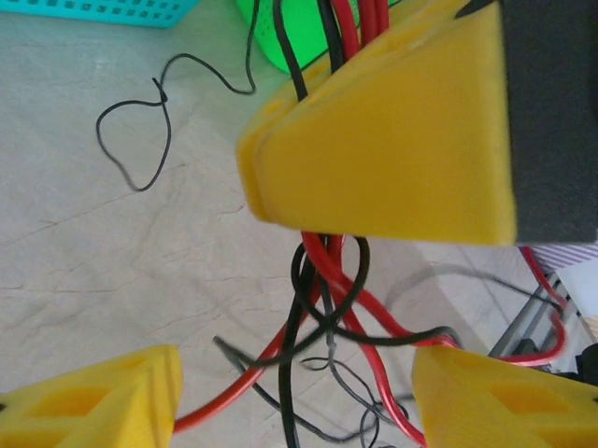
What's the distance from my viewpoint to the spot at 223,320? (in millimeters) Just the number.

244

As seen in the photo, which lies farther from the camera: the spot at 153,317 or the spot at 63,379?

spot at 153,317

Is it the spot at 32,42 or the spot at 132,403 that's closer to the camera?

spot at 132,403

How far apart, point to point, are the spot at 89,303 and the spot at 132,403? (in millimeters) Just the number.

161

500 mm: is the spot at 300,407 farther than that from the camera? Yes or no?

no

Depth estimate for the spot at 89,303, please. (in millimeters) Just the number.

202

